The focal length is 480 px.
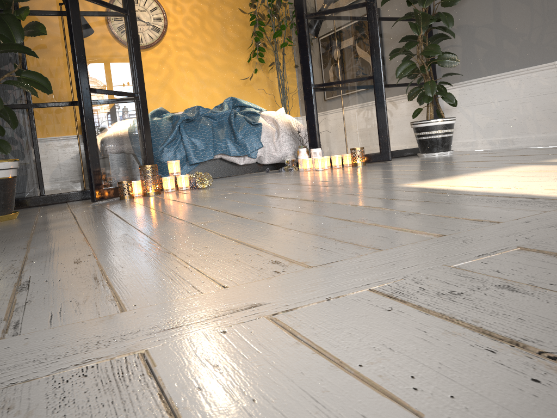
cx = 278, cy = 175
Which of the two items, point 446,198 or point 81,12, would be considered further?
point 81,12

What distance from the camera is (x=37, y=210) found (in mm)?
2751

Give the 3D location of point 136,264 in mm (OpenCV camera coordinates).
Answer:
(-303, 188, 1026)

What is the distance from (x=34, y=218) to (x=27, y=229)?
468 millimetres

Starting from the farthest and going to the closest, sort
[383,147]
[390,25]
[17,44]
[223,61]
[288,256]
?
1. [223,61]
2. [390,25]
3. [383,147]
4. [17,44]
5. [288,256]

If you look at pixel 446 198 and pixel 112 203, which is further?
pixel 112 203

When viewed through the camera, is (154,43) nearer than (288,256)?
No

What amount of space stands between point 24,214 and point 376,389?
2.67 meters

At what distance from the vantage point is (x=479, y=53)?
3.99m

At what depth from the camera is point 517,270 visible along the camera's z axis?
0.71 metres

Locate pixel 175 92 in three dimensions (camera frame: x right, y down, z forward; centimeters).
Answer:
(-130, -105, 609)

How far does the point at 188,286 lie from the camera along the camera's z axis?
80 cm

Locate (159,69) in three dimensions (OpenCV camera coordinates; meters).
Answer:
(-1.48, -1.32, 6.00)

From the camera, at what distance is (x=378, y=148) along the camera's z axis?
3.72 m

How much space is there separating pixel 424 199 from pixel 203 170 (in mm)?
2733

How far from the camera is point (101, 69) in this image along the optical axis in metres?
2.92

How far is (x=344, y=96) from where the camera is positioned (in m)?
3.78

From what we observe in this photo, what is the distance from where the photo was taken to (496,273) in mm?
701

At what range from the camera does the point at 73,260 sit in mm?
1129

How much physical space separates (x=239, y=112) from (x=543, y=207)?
3.52 m

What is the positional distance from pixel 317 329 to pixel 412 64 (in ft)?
11.3

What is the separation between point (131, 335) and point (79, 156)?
2.81 m

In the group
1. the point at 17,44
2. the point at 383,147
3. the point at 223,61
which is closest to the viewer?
the point at 17,44
